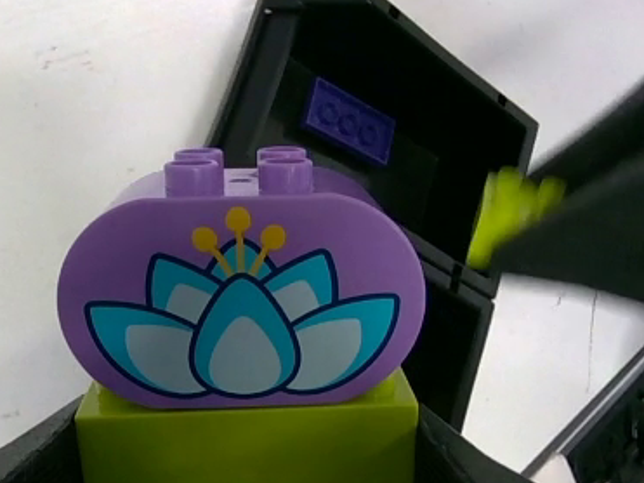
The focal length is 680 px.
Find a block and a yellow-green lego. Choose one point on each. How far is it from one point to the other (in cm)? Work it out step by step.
Block: pixel (226, 289), depth ≈ 11.1 cm
Yellow-green lego: pixel (141, 454), depth ≈ 12.5 cm
Offset across the image ≈ 3.4 cm
Depth offset = 12.5 − 11.1 = 1.4 cm
Distance = √(offset across the image² + depth offset²) = √(3.4² + 1.4²) = 3.7 cm
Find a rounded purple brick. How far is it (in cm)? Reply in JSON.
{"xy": [289, 176], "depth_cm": 10.7}
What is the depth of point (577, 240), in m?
0.225
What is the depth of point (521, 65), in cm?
53.0
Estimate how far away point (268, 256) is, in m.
0.108
